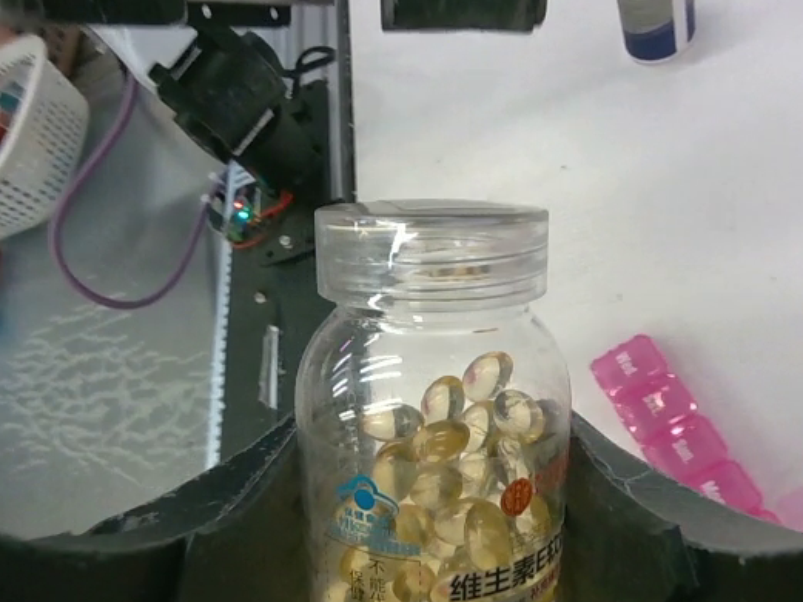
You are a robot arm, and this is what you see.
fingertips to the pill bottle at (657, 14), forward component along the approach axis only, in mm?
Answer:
Around 348 millimeters forward.
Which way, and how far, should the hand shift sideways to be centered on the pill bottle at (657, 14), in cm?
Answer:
Roughly 14.9 centimeters to the right.
